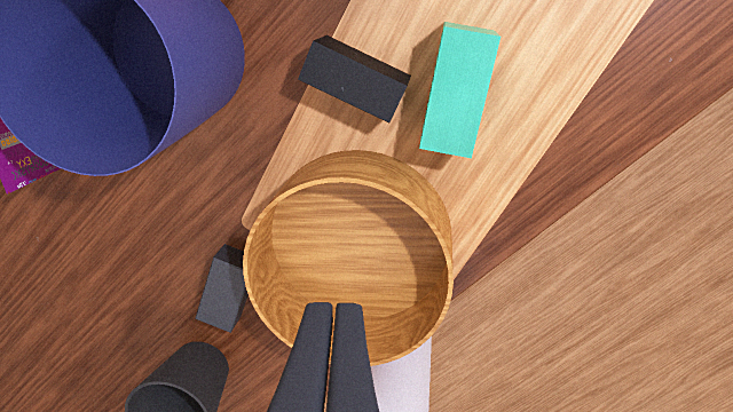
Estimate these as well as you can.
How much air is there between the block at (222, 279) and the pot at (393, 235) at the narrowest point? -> 1.6cm
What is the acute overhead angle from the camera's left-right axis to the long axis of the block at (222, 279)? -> 69°
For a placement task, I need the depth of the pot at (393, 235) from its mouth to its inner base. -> 7.3cm
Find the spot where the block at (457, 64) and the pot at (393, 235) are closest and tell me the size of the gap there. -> 3.5cm
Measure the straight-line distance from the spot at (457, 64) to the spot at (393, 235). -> 18.0cm
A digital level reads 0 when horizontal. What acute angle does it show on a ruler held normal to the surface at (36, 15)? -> 2°
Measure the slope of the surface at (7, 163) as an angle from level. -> 90°
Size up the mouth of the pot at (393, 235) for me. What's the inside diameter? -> 16.9cm
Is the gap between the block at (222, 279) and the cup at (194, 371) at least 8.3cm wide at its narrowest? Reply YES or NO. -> NO
